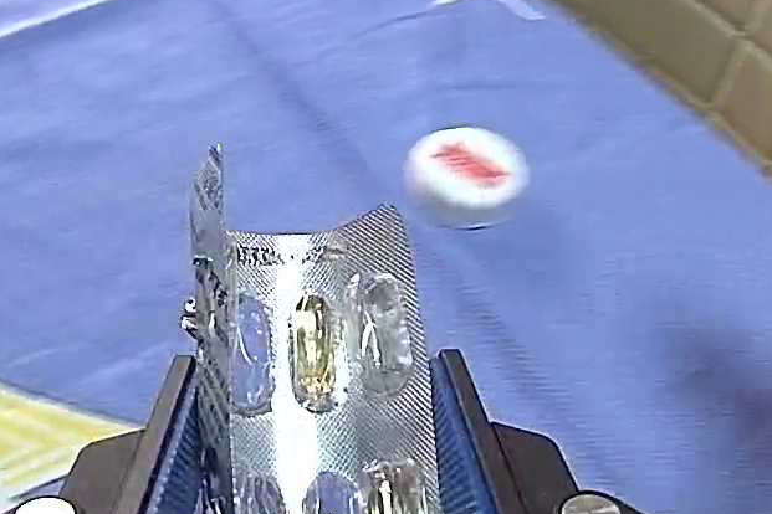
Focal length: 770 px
Q1. If a finger tracing straight across the picture must touch the blister pack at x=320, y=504 before the white cap at x=465, y=173, does it start from the left or right?
A1. Left

Q2. After rotating the image 180 degrees, would the blister pack be shown lower than the white cap at x=465, y=173?
A2. No

Q3. In the horizontal range covered by the white cap at x=465, y=173 and the blister pack, is the white cap at x=465, y=173 at the right or left end?
A3. Right

Q4. Assuming the blister pack and the white cap at x=465, y=173 were identical in real size, which would cover more pixels, the blister pack or the white cap at x=465, y=173?
A4. The blister pack

Q5. In a nearest-first ordering of the white cap at x=465, y=173 and the blister pack by distance from the camera, would placing the blister pack first be wrong or correct?
A5. Correct

